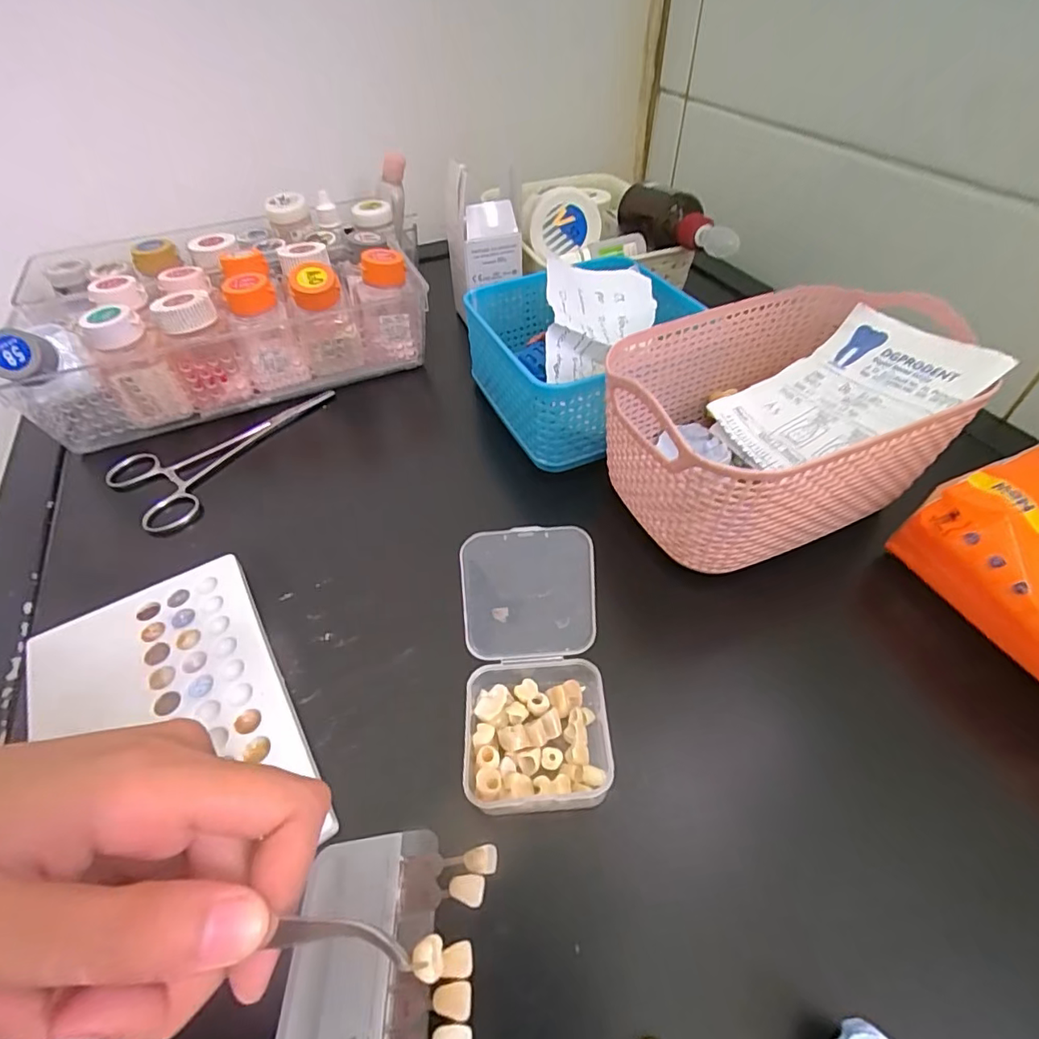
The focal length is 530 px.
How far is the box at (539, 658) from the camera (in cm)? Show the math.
Endpoints: (534, 526), (539, 813)
Physical span ≈ 11.4 cm
Apparent span = sqrt((539 - 534)^2 + (813 - 526)^2) = 287 px
Depth = focal length * physical span / apparent span = 530 * 11.4 / 287 = 21.1 cm
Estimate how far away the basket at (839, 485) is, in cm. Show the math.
Endpoints: (607, 475), (974, 341)
Physical span ≈ 20.2 cm
Apparent span = sqrt((974 - 607)^2 + (475 - 341)^2) = 391 px
Depth = focal length * physical span / apparent span = 530 * 20.2 / 391 = 27.4 cm
